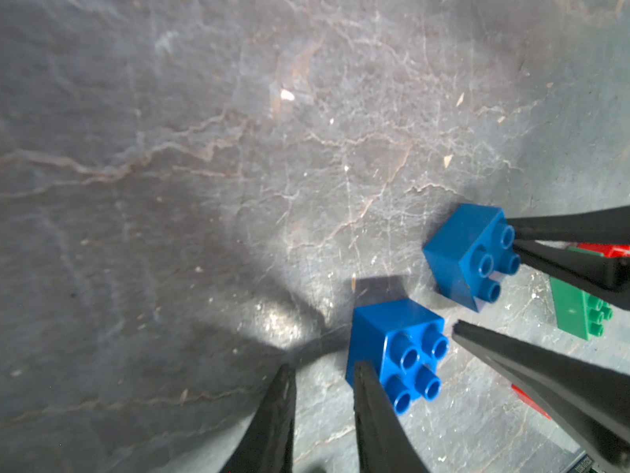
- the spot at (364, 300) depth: 10.9 centimetres.
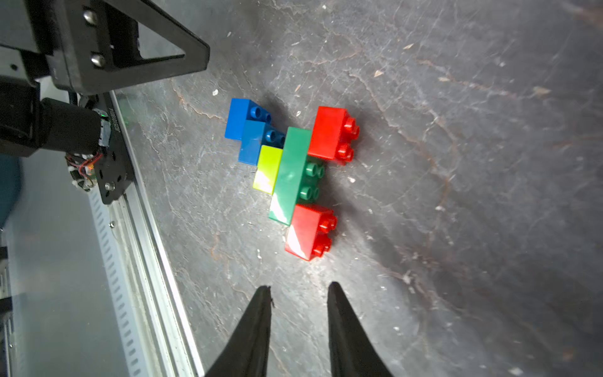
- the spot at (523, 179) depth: 11.9 centimetres.
